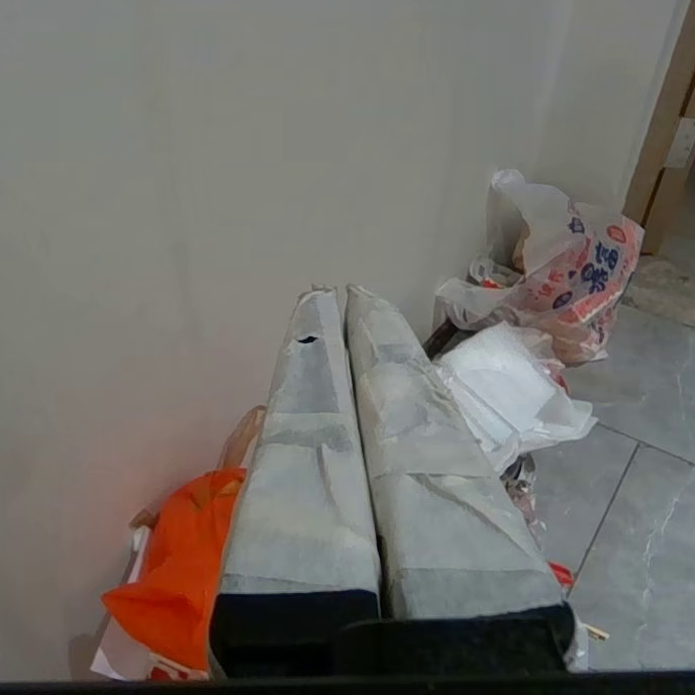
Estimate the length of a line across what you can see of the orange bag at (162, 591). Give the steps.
True size ≈ 14.9 cm
Endpoints: (151, 649), (183, 486)
Size in the image = √((183 − 151)² + (649 − 486)²) = 166 px
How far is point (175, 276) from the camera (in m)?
0.56
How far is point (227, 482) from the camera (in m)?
0.63
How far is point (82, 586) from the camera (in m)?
0.62
